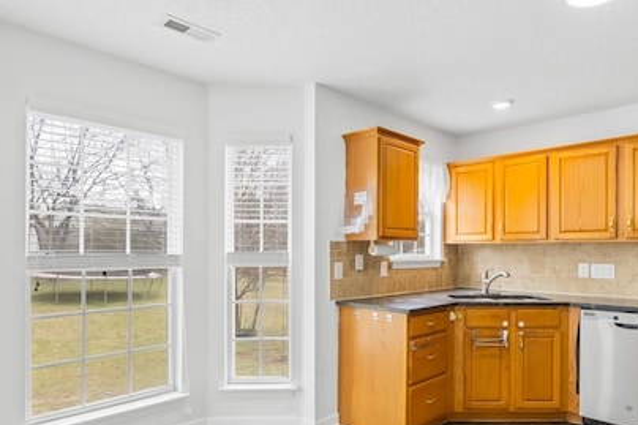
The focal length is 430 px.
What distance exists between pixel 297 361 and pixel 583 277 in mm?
2667

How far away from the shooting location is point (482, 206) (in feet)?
13.5

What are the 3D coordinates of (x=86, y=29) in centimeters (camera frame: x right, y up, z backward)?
(-130, 101, -265)

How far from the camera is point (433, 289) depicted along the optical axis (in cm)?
422

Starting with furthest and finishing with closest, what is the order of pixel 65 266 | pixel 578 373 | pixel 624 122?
1. pixel 624 122
2. pixel 578 373
3. pixel 65 266

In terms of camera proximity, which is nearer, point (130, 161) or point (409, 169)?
point (130, 161)

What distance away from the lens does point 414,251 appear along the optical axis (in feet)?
13.9

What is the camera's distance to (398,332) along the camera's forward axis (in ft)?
9.62

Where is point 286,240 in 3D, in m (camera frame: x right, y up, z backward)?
(-0.24, -0.24, -3.36)

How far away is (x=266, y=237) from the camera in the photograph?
3.36m

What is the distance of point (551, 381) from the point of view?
3209mm

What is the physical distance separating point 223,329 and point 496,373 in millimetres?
2170

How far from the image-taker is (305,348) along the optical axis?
10.5ft

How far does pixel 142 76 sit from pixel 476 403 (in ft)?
11.2

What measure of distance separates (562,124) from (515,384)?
245 centimetres

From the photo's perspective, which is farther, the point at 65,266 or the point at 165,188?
the point at 165,188

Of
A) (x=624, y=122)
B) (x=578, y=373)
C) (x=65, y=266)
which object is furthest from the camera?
(x=624, y=122)

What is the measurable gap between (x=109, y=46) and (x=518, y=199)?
3375 mm

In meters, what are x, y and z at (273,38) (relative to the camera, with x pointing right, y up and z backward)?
(-0.25, 1.00, -2.69)

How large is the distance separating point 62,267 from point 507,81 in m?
3.24

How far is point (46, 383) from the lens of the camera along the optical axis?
260 centimetres

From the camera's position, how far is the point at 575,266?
150 inches
